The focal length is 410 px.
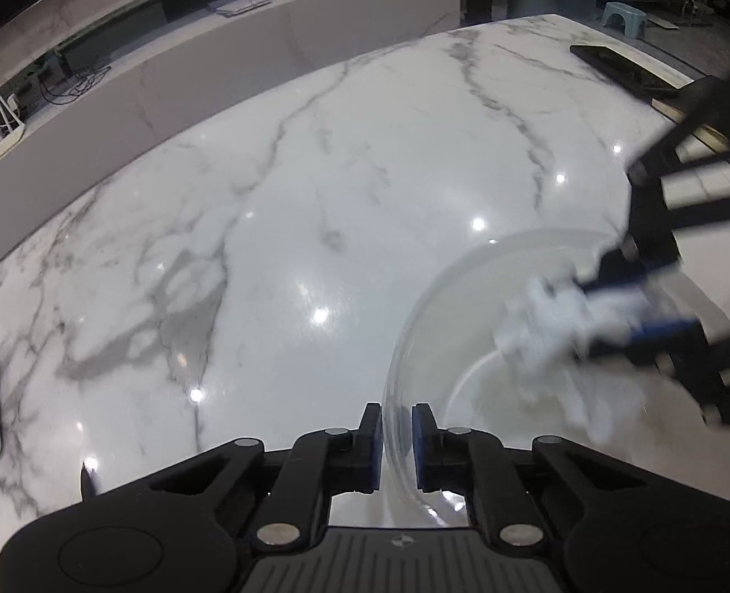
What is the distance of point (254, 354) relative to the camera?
241mm

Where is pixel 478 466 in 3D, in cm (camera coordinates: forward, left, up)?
(8.4, -2.5, -3.8)

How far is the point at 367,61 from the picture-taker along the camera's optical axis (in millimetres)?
462

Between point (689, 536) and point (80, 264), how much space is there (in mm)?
424

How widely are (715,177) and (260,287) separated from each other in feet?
1.423

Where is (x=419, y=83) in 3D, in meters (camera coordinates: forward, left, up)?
(0.411, -0.055, 0.235)

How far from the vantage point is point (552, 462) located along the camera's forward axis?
8.2cm

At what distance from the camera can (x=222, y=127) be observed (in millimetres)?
407

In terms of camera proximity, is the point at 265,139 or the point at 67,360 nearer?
the point at 67,360

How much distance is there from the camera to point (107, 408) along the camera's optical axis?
0.230 metres

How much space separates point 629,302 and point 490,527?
4.43 inches

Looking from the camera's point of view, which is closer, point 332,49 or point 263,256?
point 263,256

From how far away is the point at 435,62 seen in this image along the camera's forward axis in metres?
0.444

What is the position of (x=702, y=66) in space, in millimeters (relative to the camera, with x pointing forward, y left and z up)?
(1270, -1600, 1168)

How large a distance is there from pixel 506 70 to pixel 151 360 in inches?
18.53

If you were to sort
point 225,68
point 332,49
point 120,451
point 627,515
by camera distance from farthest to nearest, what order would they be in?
point 332,49
point 225,68
point 120,451
point 627,515

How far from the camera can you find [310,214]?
0.303m

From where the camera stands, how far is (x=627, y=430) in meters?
0.176

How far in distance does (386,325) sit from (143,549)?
0.658 ft

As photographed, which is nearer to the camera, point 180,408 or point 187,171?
point 180,408

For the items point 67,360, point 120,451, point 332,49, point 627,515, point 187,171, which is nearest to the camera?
point 627,515

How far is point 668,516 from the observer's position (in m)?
0.048

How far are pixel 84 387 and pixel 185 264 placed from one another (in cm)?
12.1
